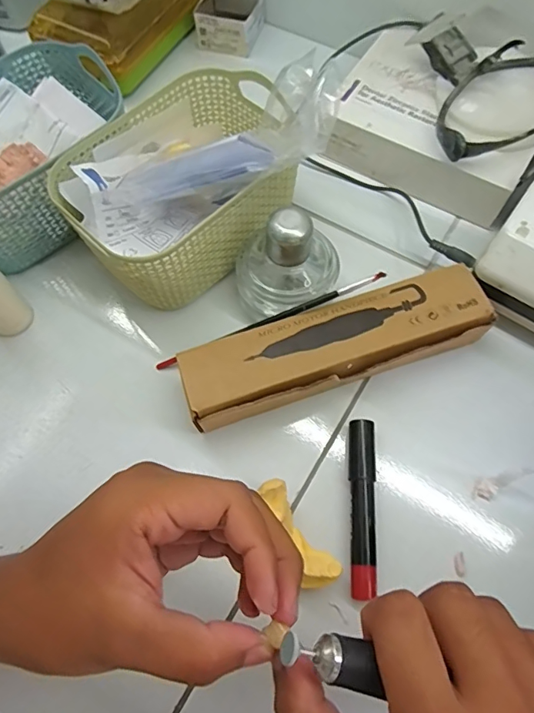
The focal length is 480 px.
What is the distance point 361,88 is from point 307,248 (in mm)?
179

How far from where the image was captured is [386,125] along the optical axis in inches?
15.04

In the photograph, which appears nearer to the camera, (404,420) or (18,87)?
(404,420)

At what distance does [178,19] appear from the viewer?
467 millimetres

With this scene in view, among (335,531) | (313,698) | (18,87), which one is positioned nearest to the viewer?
(313,698)

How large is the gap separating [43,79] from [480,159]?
352 mm

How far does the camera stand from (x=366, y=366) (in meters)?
0.316

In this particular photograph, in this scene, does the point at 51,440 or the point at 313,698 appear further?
the point at 51,440

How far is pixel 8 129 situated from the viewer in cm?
38.0

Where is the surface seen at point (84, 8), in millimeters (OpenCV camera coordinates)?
(-165, -313, 428)

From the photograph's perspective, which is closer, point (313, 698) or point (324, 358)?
point (313, 698)

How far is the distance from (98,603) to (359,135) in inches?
14.77

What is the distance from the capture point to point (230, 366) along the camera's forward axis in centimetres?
31.1

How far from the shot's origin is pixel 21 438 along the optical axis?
1.122ft

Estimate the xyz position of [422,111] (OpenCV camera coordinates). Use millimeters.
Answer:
(126, -198, 384)

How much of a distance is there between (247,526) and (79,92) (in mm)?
396

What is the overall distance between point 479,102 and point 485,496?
0.299m

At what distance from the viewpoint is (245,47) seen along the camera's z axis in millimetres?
477

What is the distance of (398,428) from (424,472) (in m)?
0.034

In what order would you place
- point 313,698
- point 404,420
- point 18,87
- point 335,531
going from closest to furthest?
point 313,698 < point 335,531 < point 404,420 < point 18,87

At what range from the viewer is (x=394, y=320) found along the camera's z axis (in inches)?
12.61

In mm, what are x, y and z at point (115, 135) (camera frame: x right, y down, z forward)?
(-110, -160, 344)

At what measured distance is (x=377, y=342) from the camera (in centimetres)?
31.4
